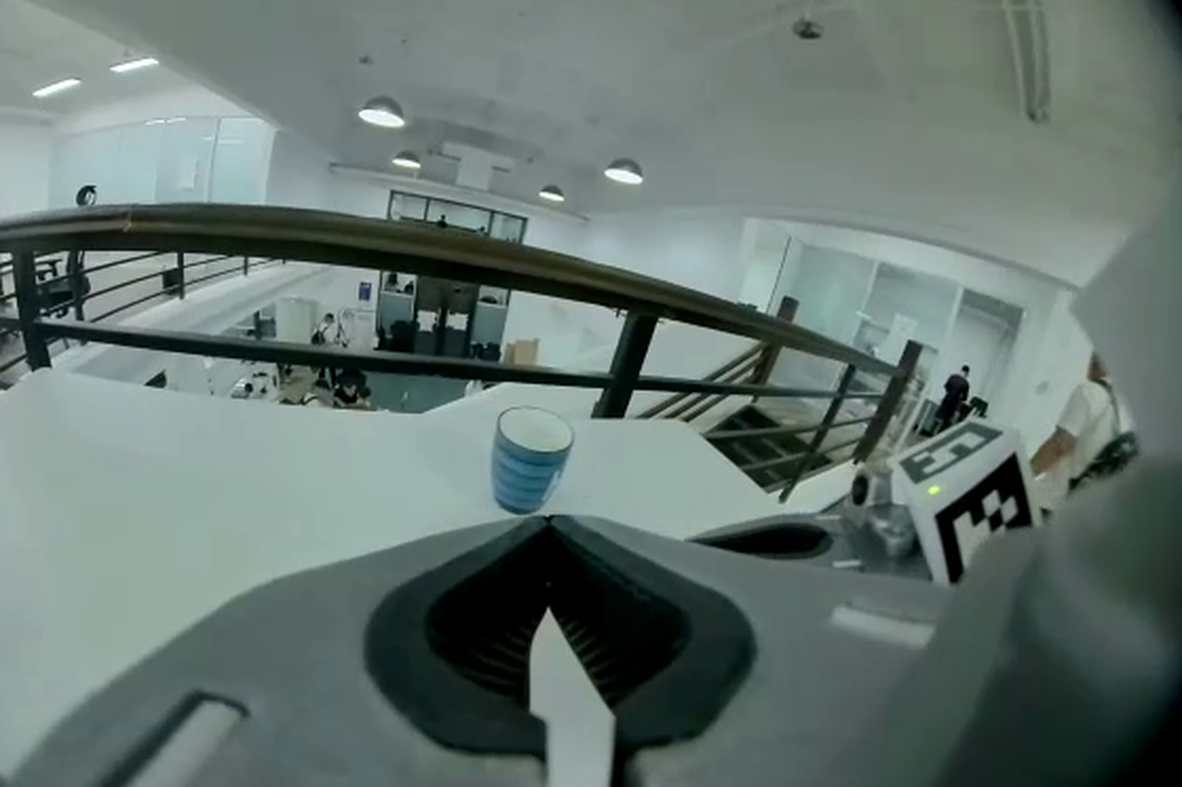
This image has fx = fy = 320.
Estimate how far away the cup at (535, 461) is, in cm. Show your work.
Actual span ≈ 6.9 cm
Edge pixels: (493, 458), (565, 464)
Span in the image = √((565 - 493)² + (464 - 458)²) = 72 px
Distance = focal length · actual span / span in the image = 320 · 6.9 / 72 = 30.7 cm
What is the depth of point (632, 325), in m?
0.67
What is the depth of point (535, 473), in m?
0.29
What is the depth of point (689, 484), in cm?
43.2
